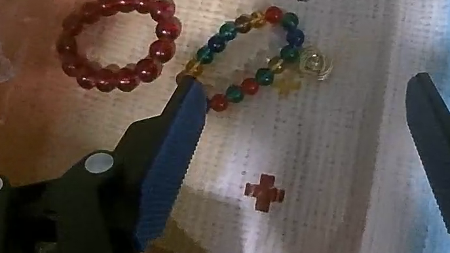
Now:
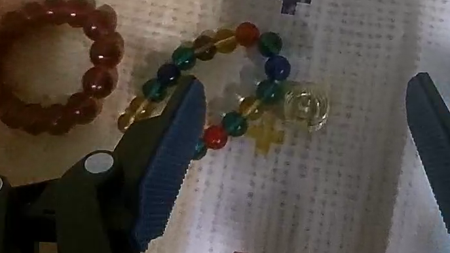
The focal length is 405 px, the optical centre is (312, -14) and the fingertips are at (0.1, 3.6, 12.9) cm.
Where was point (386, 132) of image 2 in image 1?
[373, 81]
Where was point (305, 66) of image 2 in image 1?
[315, 36]
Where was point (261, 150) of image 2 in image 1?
[283, 95]
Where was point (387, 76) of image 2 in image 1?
[373, 43]
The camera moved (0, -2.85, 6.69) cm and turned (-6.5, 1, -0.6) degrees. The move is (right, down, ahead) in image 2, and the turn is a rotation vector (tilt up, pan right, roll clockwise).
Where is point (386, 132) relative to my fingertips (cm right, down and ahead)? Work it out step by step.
In image 1: (373, 81)
Lens distortion: significant, but it mostly cancels in the depth
Corrected for the turn = (373, 81) rotated by (6.5, -1, 0.6) degrees = (364, 34)
Parallax in y = 34 - 132 = -98 px
Pixels from centre = 34 - (-14) = 48 px
Depth = (focal length × move down - pixels from centre × move ahead) / parallax = (405 × (-2.85) - 48 × 6.69) / (-98) = (-1154.25 - 321.12) / (-98) = -1475.37 / (-98) = 15.1 cm
Right of the camera ≈ 2.9 cm
Down from the camera ≈ 5.7 cm
Offset = (right, down, depth) - fingertips = (2.9, 5.7, 15.1) - (0.1, 3.6, 12.9) = (2.8, 2.1, 2.2) cm
If I closed now, would that point be between the fingertips? no
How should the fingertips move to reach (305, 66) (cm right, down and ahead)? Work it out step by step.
In image 1: (315, 36)
Lens distortion: small
Corrected for the turn = (315, 36) rotated by (6.5, -1, 0.6) degrees = (308, -10)
Parallax in y = -10 - 66 = -76 px
Pixels from centre = -10 - (-14) = 4 px
Depth = (focal length × move down - pixels from centre × move ahead) / parallax = (405 × (-2.85) - 4 × 6.69) / (-76) = (-1154.25 - 26.76) / (-76) = -1181.01 / (-76) = 15.5 cm
Right of the camera = (x - centre x) × depth / focal length = (305 - 312) × 15.5 / 405 = -0.3 cm
Down from the camera = (y - centre y) × depth / focal length = (66 - (-14)) × 15.5 / 405 = 3.1 cm
Offset = (right, down, depth) - fingertips = (-0.3, 3.1, 15.5) - (0.1, 3.6, 12.9) = (-0.4, -0.5, 2.6) cm
If I closed now, would that point be between the fingertips? no
